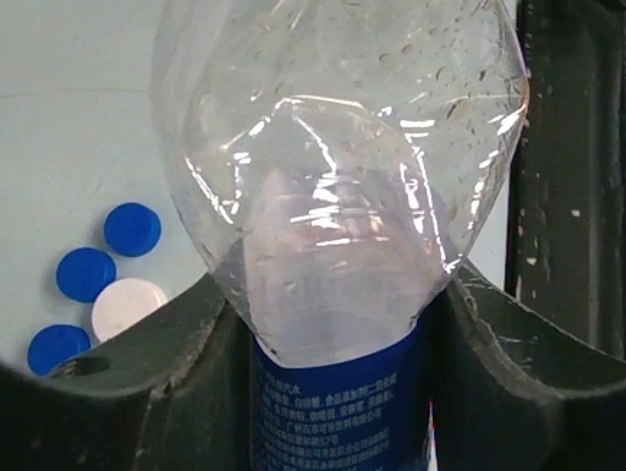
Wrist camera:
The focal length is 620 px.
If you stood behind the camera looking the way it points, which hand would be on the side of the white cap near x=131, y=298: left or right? left
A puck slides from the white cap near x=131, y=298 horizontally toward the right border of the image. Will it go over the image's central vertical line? yes
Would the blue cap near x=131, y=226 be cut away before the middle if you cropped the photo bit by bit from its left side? yes
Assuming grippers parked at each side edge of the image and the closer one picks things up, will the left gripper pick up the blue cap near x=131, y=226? yes
